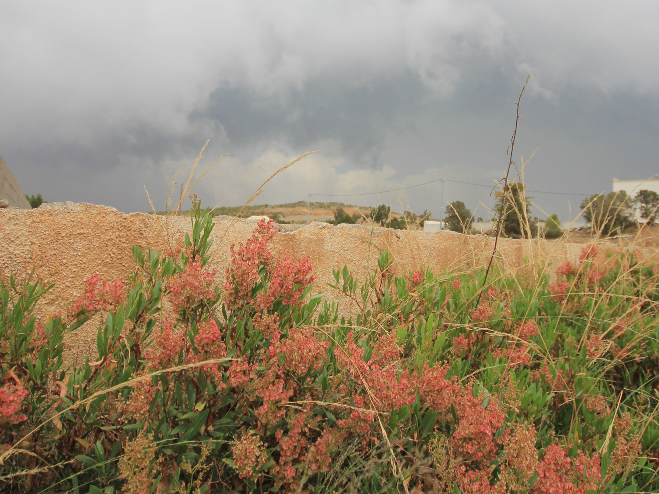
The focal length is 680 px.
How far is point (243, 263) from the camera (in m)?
0.983
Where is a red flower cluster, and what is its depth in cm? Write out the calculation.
Position in the image: (249, 265)
Edge pixels: (229, 305), (269, 220)
Apparent size = sqrt((269 - 229)^2 + (305 - 220)^2) = 94 px
Physical size: about 13.8 cm
Depth = focal length * physical size / apparent size = 680 * 13.8 / 94 = 99.8 cm
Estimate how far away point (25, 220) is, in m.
1.256
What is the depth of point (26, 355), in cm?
92.6
